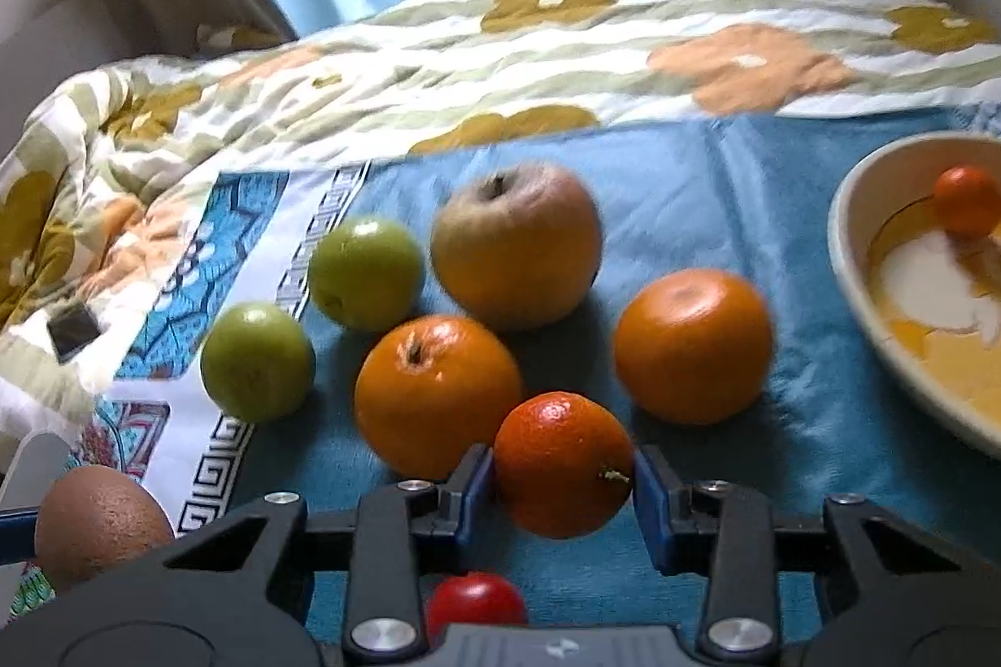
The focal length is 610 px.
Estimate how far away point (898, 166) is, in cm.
26.3
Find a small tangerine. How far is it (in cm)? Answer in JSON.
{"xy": [563, 465], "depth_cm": 12.9}
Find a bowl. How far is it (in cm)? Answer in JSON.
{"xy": [861, 303], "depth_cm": 20.2}
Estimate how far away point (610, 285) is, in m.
0.281
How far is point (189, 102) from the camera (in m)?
1.037
